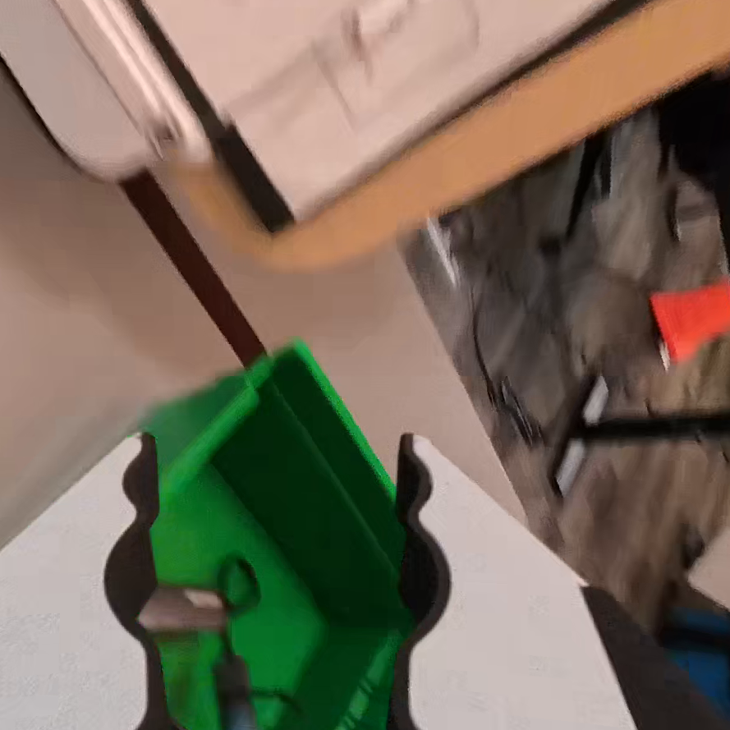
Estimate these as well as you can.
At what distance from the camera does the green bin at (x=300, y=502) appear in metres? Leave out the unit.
0.345
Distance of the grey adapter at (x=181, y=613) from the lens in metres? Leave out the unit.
0.274
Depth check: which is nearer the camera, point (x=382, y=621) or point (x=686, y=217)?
point (x=382, y=621)
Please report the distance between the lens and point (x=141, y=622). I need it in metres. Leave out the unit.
0.253
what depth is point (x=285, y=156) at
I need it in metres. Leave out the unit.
0.257
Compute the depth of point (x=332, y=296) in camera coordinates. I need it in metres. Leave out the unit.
0.460
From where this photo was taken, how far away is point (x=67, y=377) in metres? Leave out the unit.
0.303
